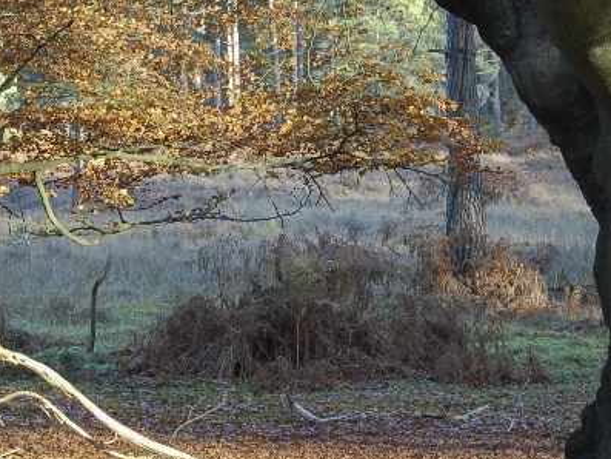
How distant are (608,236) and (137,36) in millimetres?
6998

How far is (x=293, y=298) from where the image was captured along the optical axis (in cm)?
1381

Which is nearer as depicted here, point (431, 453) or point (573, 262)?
point (431, 453)

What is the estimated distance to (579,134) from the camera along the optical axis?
4.92 m

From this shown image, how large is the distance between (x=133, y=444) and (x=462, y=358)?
180 inches

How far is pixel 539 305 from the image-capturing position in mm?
16867

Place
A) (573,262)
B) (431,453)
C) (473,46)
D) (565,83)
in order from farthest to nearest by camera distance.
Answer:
(573,262) → (473,46) → (431,453) → (565,83)

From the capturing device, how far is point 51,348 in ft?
52.0

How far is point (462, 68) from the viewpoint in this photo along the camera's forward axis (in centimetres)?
1712

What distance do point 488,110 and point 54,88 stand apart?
4293 centimetres

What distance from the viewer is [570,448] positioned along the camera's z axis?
5.39 metres

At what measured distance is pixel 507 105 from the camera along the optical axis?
54.7m

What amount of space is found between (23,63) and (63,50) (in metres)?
0.44

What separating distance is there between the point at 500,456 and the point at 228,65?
15.7ft

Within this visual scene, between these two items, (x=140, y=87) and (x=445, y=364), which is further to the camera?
(x=445, y=364)

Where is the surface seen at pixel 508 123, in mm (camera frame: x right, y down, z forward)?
(9096, -4726, 52503)

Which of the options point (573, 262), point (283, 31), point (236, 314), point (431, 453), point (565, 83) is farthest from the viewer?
point (573, 262)

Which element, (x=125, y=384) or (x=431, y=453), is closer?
(x=431, y=453)

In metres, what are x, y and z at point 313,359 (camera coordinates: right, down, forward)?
(0.09, 1.49, 13.60)

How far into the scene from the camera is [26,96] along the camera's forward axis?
10.9m

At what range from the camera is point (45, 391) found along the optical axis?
13.5 m

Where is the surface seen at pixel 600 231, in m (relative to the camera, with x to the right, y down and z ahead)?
(1.28, 0.01, 5.07)

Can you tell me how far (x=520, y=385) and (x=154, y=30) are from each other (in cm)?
541
